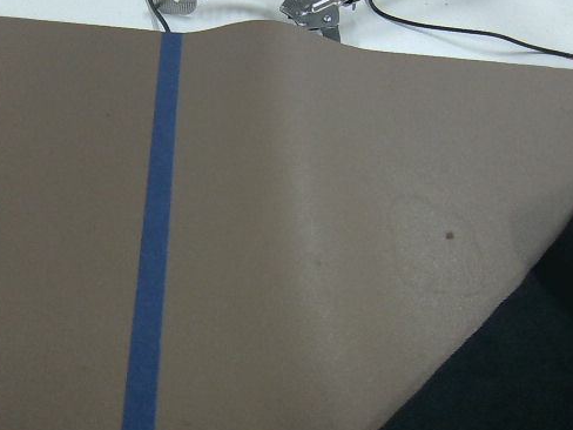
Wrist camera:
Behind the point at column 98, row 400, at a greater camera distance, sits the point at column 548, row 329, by 0.039 meters.
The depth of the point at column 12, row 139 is 0.224 meters.
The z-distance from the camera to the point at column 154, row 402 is 0.171 meters.
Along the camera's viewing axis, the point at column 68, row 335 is 0.180 meters out.
